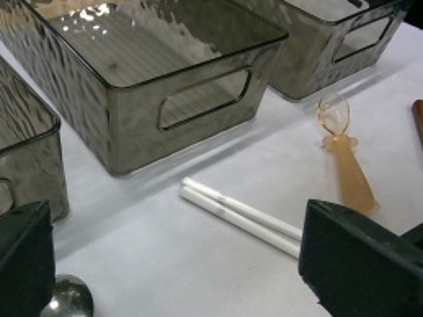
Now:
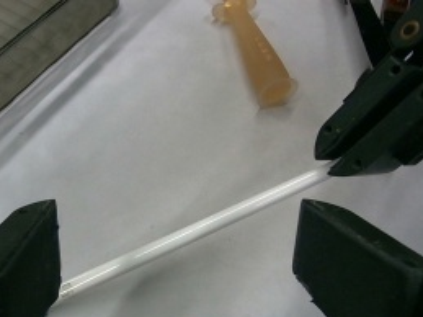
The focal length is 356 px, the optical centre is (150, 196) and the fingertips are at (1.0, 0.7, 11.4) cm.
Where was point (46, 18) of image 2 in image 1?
[216, 110]
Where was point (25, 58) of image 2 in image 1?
[189, 130]
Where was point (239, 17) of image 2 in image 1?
[342, 149]
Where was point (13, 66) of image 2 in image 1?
[178, 133]
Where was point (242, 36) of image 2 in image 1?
[342, 163]
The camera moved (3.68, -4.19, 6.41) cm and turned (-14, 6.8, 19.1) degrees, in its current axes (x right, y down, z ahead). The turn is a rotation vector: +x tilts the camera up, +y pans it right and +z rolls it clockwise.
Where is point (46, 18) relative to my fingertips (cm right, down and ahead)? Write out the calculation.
Same point in image 1: (216, 110)
Lens distortion: small
With the camera's turn undone = (216, 110) rotated by (14, -6.8, -19.1) degrees = (128, 1)
Parallax in x = 128 - 46 = 82 px
Pixels from centre = 128 - 150 = -22 px
Depth = (focal length * move right - pixels from centre * move ahead) / parallax = (356 * 3.68 - (-22) * 6.41) / 82 = (1310.08 - (-141.02)) / 82 = 1451.1 / 82 = 17.7 cm
Right of the camera = (x - centre x) * depth / focal length = (46 - 150) * 17.7 / 356 = -5.2 cm
Down from the camera = (y - centre y) * depth / focal length = (18 - 196) * 17.7 / 356 = -8.8 cm
From the fingertips = (right, down, depth) - fingertips = (-5.2, -8.8, 17.7) - (1.0, 0.7, 11.4) = (-6.2, -9.5, 6.3) cm
Would the fingertips close on that exact spot? no
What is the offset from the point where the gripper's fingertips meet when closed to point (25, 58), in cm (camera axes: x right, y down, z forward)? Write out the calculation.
Same point in image 1: (189, 130)
Lens distortion: small
With the camera's turn undone = (189, 130) rotated by (14, -6.8, -19.1) degrees = (108, 33)
Parallax in x = 108 - 25 = 83 px
Pixels from centre = 108 - 150 = -42 px
Depth = (focal length * move right - pixels from centre * move ahead) / parallax = (356 * 3.68 - (-42) * 6.41) / 83 = (1310.08 - (-269.22)) / 83 = 1579.3 / 83 = 19.0 cm
Right of the camera = (x - centre x) * depth / focal length = (25 - 150) * 19.0 / 356 = -6.7 cm
Down from the camera = (y - centre y) * depth / focal length = (58 - 196) * 19.0 / 356 = -7.4 cm
From the fingertips = (right, down, depth) - fingertips = (-6.7, -7.4, 19.0) - (1.0, 0.7, 11.4) = (-7.7, -8.1, 7.6) cm
Would the fingertips close on that exact spot? no
